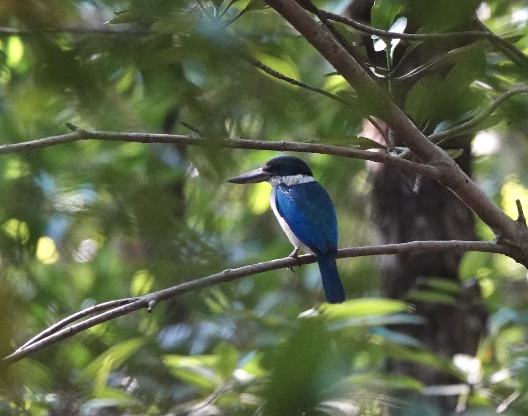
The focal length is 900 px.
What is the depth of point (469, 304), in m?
1.337
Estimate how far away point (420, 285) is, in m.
1.410
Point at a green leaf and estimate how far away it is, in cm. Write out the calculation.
Pixel: (376, 321)
Endpoints: (328, 326), (423, 318)
Size in pixels = sqrt((423 - 328)**2 + (326 - 318)**2) = 95 px
Real size ~ 10.7 cm
Depth = focal length * real size / size in pixels = 900 * 10.7 / 95 = 101.4 cm
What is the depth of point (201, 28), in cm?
57.8
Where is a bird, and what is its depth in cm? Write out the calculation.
Pixel: (303, 215)
Endpoints: (272, 158), (344, 300)
Size in pixels = sqrt((344 - 272)**2 + (300 - 158)**2) = 159 px
Real size ~ 22.5 cm
Depth = focal length * real size / size in pixels = 900 * 22.5 / 159 = 127.4 cm
